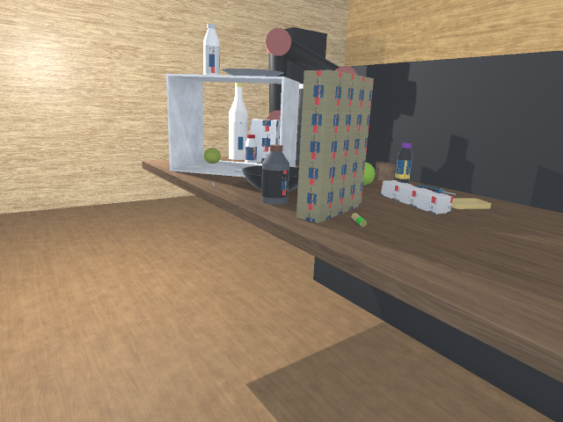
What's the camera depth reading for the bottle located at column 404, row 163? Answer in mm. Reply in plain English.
About 1168 millimetres from the camera.
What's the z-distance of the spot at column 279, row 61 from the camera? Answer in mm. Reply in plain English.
The spot at column 279, row 61 sits about 1535 millimetres away.
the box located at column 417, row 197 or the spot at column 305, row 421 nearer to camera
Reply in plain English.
It looks like the box located at column 417, row 197 is nearer.
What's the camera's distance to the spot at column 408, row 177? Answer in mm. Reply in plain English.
Around 1183 millimetres.
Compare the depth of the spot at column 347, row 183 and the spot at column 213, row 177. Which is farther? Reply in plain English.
the spot at column 213, row 177
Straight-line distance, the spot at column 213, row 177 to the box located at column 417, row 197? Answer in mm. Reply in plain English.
About 600 millimetres apart.
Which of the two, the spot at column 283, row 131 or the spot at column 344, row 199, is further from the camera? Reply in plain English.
That's the spot at column 283, row 131.
